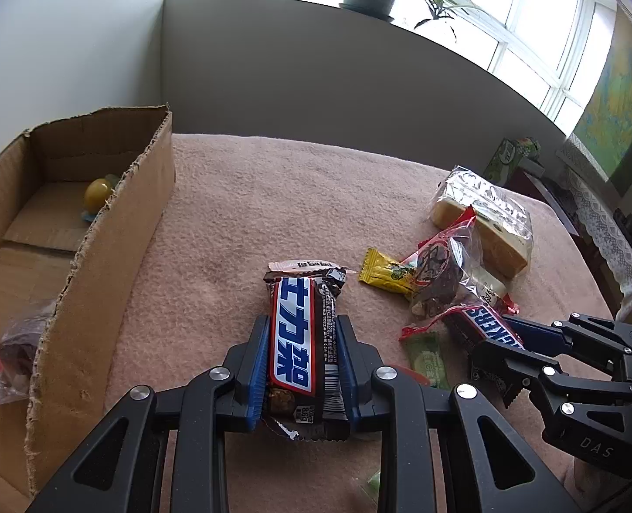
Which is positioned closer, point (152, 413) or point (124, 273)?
point (152, 413)

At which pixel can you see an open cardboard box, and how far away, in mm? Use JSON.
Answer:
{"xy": [103, 234], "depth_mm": 78}

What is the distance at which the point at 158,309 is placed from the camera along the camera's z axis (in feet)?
0.40

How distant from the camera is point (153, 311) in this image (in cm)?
12.1

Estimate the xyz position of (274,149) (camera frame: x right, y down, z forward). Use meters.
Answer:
(-0.040, -0.105, 0.244)

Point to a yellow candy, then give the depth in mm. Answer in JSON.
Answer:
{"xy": [389, 274], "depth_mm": 169}

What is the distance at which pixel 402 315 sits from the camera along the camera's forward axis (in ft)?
0.52

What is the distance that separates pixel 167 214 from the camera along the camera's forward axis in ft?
0.55

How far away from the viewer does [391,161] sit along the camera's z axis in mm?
288

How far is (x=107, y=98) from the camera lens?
0.29 metres

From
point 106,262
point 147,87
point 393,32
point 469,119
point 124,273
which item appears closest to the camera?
point 106,262

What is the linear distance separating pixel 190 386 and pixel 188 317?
0.06 m

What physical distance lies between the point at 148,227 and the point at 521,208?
1.093 ft

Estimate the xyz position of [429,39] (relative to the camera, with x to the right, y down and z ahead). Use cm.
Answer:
(31.3, -57.0, 48.9)

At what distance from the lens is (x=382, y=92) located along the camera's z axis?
24.22 inches

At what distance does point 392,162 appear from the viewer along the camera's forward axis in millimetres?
287

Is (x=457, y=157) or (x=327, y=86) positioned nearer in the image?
(x=327, y=86)

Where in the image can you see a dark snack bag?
(16, 352)

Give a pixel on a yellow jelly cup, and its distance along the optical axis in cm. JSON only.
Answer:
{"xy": [97, 193], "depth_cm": 13.2}

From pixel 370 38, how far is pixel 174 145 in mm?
581

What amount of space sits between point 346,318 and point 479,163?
100.0 cm
